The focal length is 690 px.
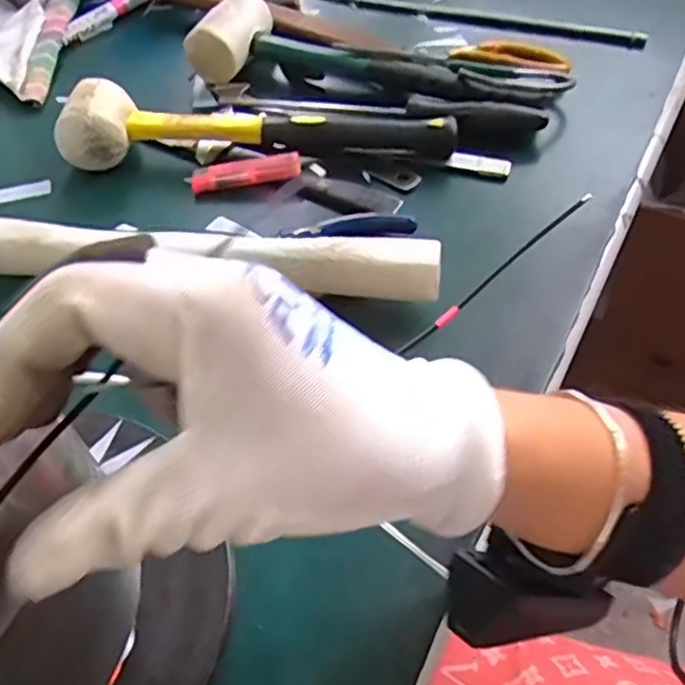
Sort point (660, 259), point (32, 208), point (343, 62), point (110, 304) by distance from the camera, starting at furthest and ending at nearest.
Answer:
point (660, 259) > point (343, 62) > point (32, 208) > point (110, 304)

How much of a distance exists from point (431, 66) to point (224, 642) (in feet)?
1.45

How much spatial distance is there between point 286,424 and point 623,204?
1.295ft

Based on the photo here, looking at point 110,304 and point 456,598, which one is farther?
point 456,598

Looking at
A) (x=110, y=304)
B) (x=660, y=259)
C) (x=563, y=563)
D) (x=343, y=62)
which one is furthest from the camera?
(x=660, y=259)

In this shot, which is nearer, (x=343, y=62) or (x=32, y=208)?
(x=32, y=208)

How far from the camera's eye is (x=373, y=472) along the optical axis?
183mm

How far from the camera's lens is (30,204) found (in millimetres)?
504

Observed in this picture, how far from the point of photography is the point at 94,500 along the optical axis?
170 mm

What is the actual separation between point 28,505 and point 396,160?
36.7cm

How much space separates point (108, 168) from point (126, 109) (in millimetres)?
45

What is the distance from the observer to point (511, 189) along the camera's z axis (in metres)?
0.50

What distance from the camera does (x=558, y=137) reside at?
0.56 m

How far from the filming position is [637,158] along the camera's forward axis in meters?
0.53

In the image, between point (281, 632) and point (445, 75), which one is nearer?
point (281, 632)

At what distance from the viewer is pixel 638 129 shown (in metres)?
0.55

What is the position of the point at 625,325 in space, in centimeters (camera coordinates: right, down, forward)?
(44.4, -2.6, 108.9)

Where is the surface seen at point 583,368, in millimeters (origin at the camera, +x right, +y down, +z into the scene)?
(400, 43, 1153)

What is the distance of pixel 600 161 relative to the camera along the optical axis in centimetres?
54.0

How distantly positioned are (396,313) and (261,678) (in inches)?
8.32

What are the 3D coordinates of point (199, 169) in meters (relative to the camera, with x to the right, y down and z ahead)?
(-0.103, -0.124, 0.500)

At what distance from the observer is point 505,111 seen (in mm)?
518

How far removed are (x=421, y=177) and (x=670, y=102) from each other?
9.80 inches
